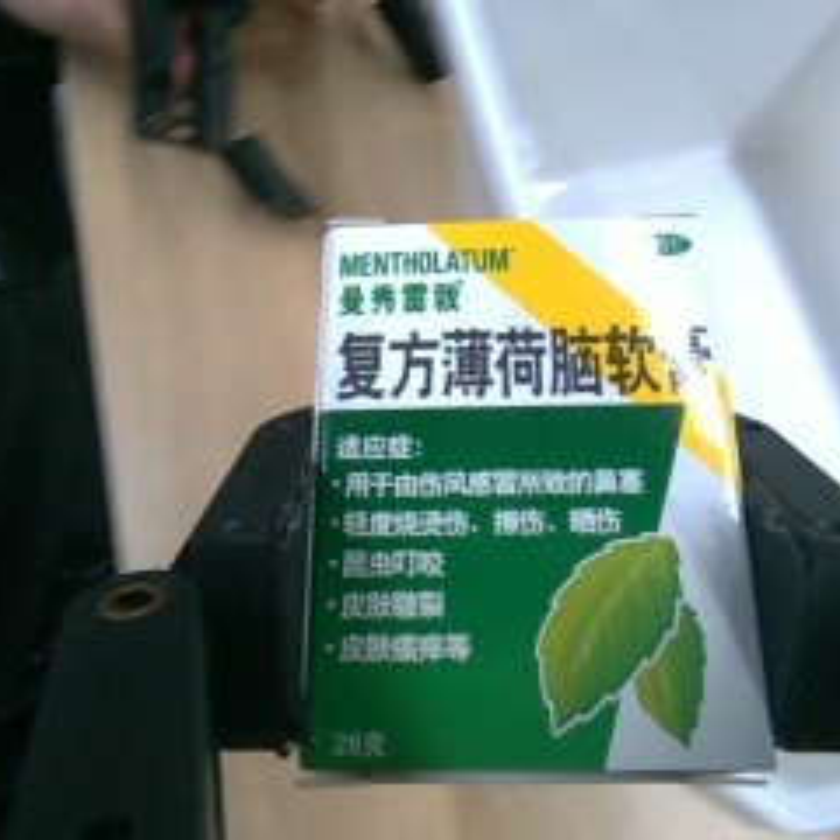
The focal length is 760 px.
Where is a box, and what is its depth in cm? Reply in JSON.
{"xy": [537, 649], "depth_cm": 8.2}
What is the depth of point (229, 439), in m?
0.292
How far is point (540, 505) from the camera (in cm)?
8.6
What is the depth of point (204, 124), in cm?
27.8
